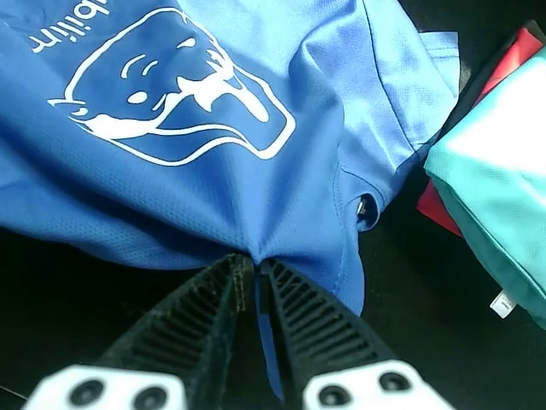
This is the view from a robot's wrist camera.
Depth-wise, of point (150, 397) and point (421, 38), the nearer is point (150, 397).
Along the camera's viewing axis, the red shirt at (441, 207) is 256 millimeters out.
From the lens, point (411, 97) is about 271 millimeters away.
